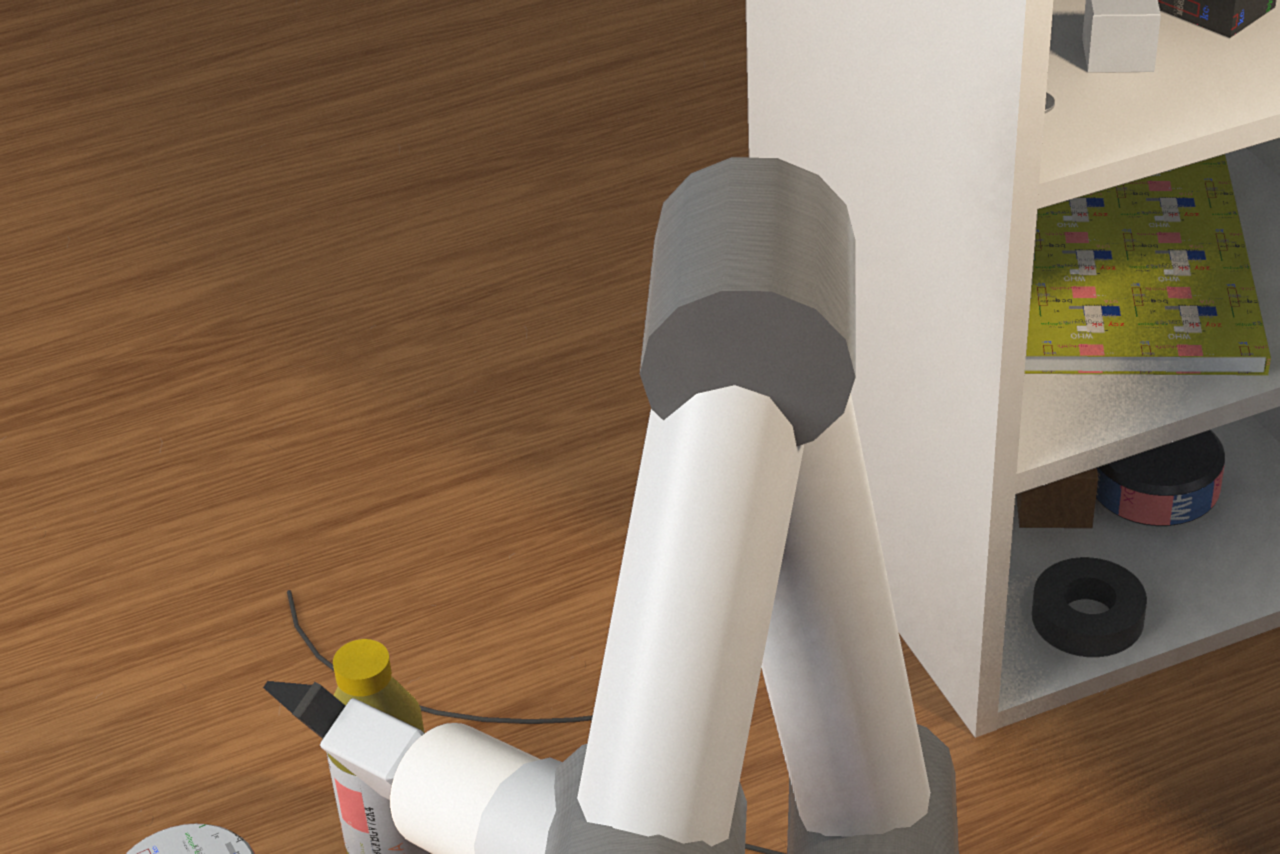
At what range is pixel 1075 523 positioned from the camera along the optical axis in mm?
1485

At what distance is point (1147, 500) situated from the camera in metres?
1.469

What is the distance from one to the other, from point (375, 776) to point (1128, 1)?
1.805 feet

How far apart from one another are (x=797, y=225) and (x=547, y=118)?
101.6 centimetres

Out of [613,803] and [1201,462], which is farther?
[1201,462]

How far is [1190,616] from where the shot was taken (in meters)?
1.423

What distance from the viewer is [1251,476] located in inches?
59.80

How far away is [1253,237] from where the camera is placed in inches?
55.25

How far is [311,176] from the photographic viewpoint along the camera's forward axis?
1.872 meters

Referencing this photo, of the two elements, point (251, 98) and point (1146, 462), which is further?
point (251, 98)

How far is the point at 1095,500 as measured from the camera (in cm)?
147.1

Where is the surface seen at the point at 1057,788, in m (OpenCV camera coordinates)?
(0.244, 0.211, 1.342)

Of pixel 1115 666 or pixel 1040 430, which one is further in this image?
pixel 1115 666

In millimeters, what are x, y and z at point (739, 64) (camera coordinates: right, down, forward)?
(85, -311, 1973)

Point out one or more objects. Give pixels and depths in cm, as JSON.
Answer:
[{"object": "book", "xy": [1146, 281], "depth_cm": 135.2}]

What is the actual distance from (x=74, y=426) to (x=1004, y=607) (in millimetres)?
701

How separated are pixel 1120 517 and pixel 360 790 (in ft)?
1.774

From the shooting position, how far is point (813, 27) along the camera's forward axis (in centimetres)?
129.4
